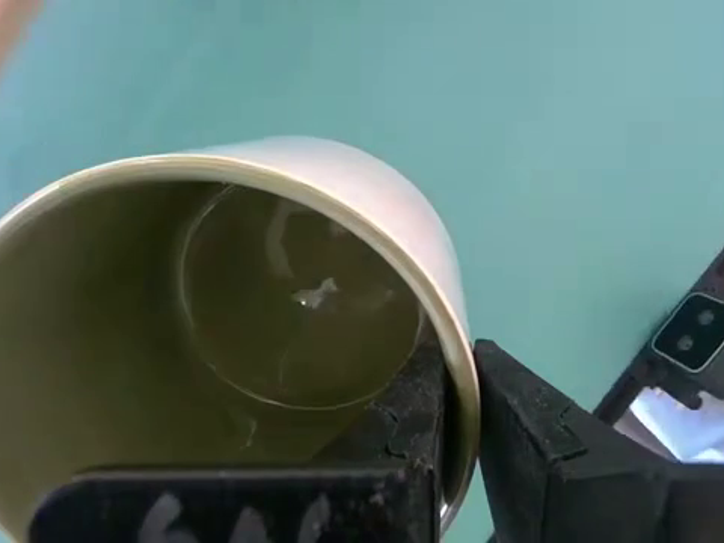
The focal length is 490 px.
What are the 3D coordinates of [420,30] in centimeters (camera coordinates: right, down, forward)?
(3.2, -12.9, 26.0)

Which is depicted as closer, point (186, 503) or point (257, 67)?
point (186, 503)

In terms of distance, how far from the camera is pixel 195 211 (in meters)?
0.15

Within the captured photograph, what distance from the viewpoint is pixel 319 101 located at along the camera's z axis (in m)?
0.27

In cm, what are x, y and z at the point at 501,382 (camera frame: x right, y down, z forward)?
(2.3, 1.9, 8.0)

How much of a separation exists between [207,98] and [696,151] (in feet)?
0.91

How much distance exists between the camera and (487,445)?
0.264ft

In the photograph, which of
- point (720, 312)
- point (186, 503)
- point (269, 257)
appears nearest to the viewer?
point (186, 503)

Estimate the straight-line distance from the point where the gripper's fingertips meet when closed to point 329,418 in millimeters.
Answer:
61

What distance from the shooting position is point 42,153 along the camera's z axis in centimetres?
27.6

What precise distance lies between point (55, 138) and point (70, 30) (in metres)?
0.06

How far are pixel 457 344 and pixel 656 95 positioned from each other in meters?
0.26

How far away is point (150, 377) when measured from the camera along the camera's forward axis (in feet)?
0.47

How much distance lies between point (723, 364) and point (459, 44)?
219 mm

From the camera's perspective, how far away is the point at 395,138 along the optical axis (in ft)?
0.89

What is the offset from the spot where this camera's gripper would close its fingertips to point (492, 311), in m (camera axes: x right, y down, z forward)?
(0.056, 0.004, 0.177)

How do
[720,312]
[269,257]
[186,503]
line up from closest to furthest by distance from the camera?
[186,503] → [269,257] → [720,312]

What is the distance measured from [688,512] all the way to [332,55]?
0.27m

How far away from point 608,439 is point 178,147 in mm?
265

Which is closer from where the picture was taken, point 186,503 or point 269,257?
point 186,503

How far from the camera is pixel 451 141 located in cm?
26.9

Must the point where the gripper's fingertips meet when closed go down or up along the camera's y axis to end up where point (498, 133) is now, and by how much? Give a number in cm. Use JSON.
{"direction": "up", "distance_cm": 9.7}

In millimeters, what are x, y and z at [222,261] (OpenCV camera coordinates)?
(-41, -3, 151)

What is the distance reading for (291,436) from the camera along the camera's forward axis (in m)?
0.15

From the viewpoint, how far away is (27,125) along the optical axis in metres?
0.27

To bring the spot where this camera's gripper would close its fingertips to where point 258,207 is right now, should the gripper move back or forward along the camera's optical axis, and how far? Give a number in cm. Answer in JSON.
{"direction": "forward", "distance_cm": 3.9}

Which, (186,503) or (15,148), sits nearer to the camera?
(186,503)
